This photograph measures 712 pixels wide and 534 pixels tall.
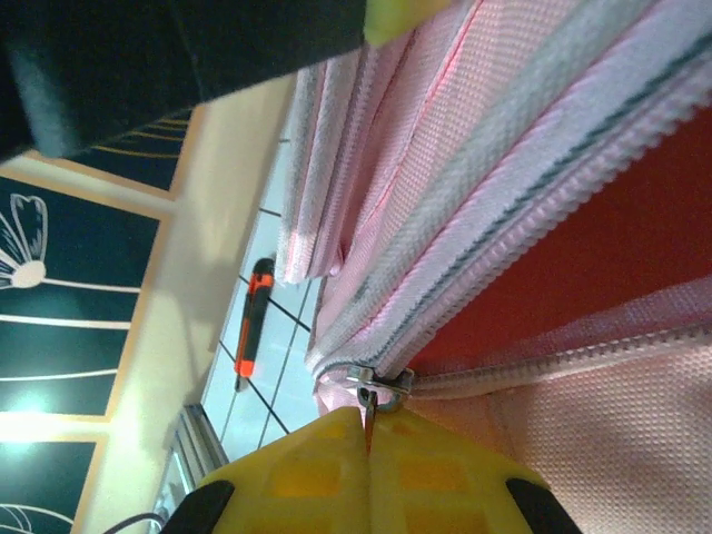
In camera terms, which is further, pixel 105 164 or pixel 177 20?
pixel 105 164

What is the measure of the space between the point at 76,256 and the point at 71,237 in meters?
0.026

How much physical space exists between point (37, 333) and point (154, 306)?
147 millimetres

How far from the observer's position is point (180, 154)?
24.60 inches

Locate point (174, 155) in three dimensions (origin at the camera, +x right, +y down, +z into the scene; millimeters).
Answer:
(-258, -165, 620)

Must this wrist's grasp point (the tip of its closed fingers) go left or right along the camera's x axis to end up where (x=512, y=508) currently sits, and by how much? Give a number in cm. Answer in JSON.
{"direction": "right", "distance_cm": 1.8}

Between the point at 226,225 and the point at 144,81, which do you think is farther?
the point at 226,225

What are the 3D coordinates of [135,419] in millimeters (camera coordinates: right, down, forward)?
(-342, 230, 676)

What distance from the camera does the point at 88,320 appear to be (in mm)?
612

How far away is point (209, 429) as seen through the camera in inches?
23.59

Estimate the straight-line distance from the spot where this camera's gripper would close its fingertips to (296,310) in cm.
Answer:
38.0

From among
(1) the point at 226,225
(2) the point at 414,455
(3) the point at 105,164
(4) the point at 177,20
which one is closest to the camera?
(4) the point at 177,20

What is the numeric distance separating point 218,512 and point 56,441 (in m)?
0.733

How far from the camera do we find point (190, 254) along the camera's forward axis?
0.663m

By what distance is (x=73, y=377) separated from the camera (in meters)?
0.618

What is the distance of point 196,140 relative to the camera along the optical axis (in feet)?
2.071

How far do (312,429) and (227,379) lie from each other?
1.778ft

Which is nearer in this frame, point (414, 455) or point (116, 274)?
point (414, 455)

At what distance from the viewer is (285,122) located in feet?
2.067

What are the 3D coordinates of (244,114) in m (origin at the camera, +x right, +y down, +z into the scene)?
(-0.167, -0.236, 0.655)

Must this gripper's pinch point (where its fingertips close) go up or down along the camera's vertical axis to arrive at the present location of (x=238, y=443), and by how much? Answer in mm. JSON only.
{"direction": "down", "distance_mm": 167}

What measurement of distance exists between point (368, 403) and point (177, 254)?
24.77 inches

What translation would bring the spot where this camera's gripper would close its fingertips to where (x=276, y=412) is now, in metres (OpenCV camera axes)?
(-0.084, 0.112, 0.363)

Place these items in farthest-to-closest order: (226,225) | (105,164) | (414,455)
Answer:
(226,225)
(105,164)
(414,455)

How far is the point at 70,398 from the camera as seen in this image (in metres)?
0.622

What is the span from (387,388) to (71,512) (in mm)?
795

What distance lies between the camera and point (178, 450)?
26.60 inches
